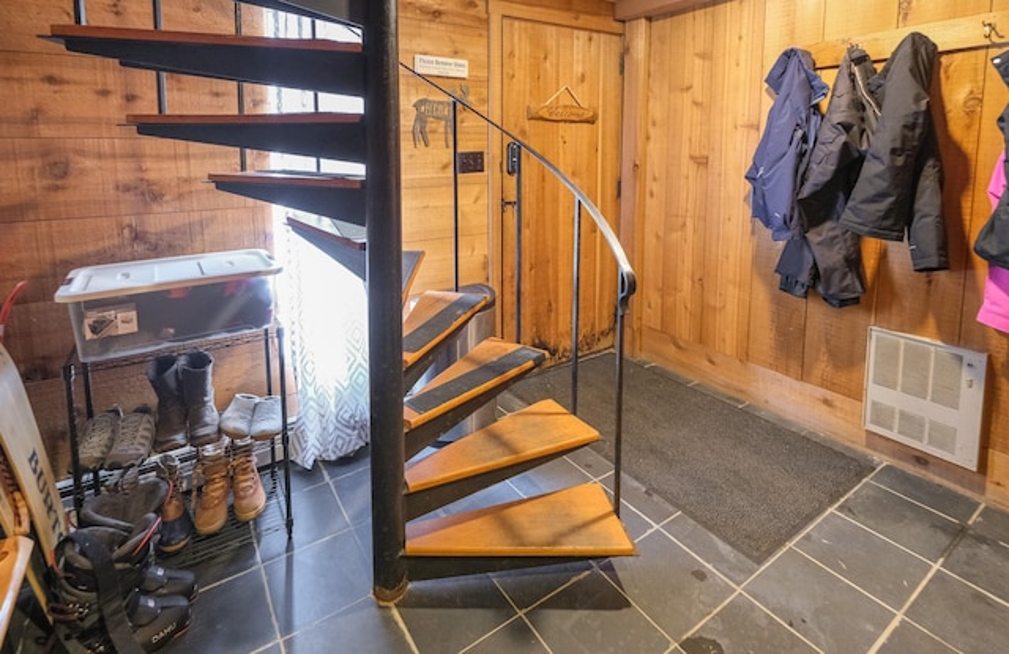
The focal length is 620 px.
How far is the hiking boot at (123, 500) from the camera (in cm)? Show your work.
Edges: (84, 502), (165, 502)
Physical span ≈ 25.0 cm
Span in pixels = 165 − 84 = 81 px
Depth = focal length × physical span ÷ span in pixels = 620 × 25.0 ÷ 81 = 191.4 cm
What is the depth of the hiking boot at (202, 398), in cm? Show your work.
Edges: (194, 351), (204, 445)
Physical span ≈ 31.9 cm
Span in pixels = √((204 − 194)² + (445 − 351)²) = 95 px
Depth = focal length × physical span ÷ span in pixels = 620 × 31.9 ÷ 95 = 208.2 cm
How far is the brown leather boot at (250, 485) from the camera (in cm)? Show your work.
Edges: (244, 440), (251, 520)
Physical span ≈ 28.9 cm
Span in pixels = √((251 − 244)² + (520 − 440)²) = 80 px
Depth = focal length × physical span ÷ span in pixels = 620 × 28.9 ÷ 80 = 224.0 cm
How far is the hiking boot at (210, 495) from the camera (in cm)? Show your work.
Edges: (217, 444), (209, 535)
Physical span ≈ 31.8 cm
Span in pixels = √((217 − 209)² + (535 − 444)²) = 91 px
Depth = focal length × physical span ÷ span in pixels = 620 × 31.8 ÷ 91 = 216.7 cm
